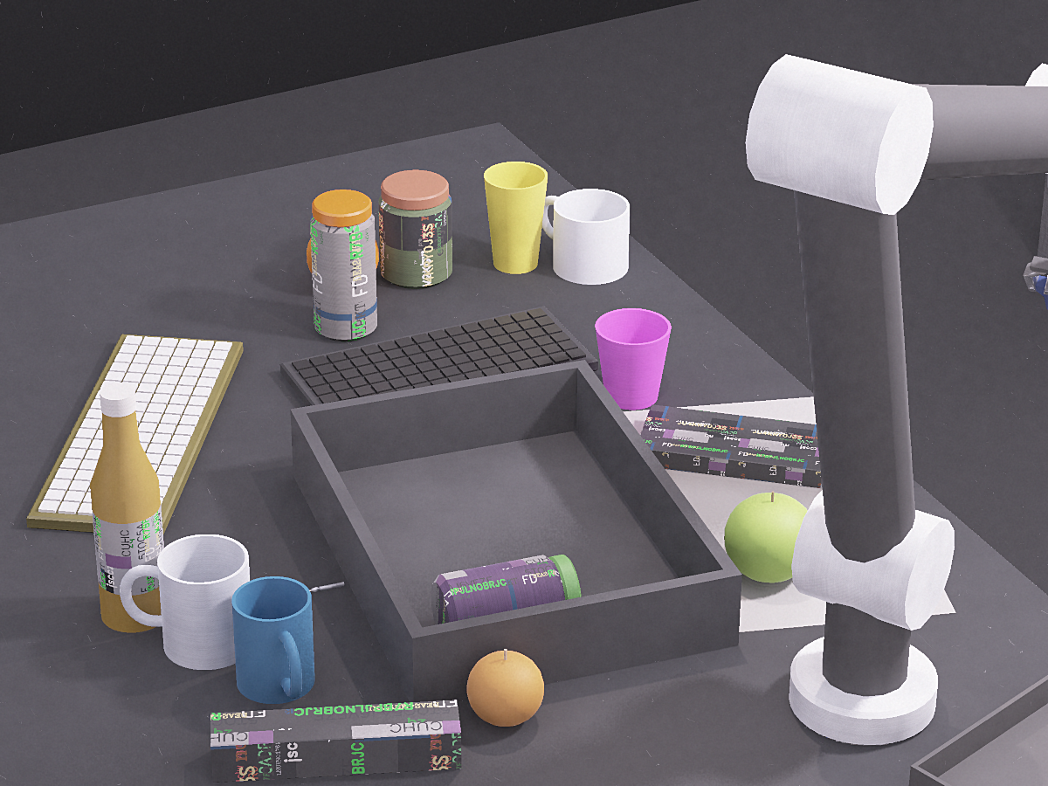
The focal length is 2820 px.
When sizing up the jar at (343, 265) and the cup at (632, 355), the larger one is the jar.
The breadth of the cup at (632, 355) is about 0.06 m.
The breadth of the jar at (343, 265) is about 0.07 m.
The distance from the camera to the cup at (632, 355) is 2.81 m.
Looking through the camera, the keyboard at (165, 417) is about 2.80 m away.
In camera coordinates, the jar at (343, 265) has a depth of 2.92 m.
